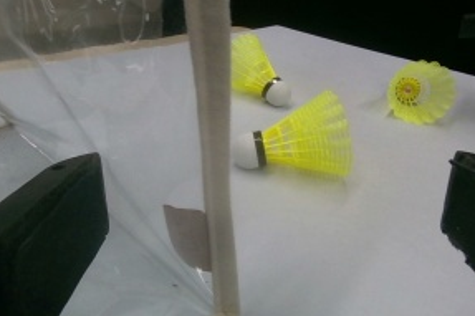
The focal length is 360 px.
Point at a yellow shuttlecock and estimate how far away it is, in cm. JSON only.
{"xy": [422, 83], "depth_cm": 38.4}
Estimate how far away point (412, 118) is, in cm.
37.4
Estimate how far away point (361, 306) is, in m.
0.171
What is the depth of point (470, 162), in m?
0.075
